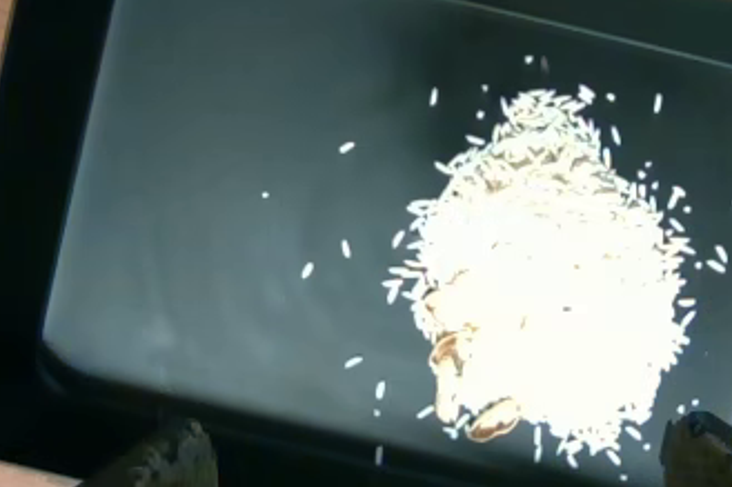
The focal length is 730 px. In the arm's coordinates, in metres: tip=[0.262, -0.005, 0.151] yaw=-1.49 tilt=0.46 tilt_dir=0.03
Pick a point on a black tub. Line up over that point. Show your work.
Black tub: at (245, 21)
Spot straight below the gripper: (418, 296)
Offset right in the picture: about -0.060 m
Offset up in the picture: about 0.096 m
Picture right, in the arm's axes = (cos(yaw), sin(yaw)) = (cos(-1.49), sin(-1.49)) = (0.081, -0.997)
Picture up, in the arm's axes = (-sin(yaw), cos(yaw)) = (0.997, 0.081)
Move = offset right * picture right + offset up * picture up = -0.060 * (0.081, -0.997) + 0.096 * (0.997, 0.081) = (0.091, 0.068) m
New position = tip + move = (0.262, -0.005) + (0.091, 0.068) = (0.353, 0.063) m
Distance to move = sqrt(0.091^2 + 0.068^2) = 0.114 m
Lined up before the move (within 0.02 m)? 0.114 >= 0.02, so no
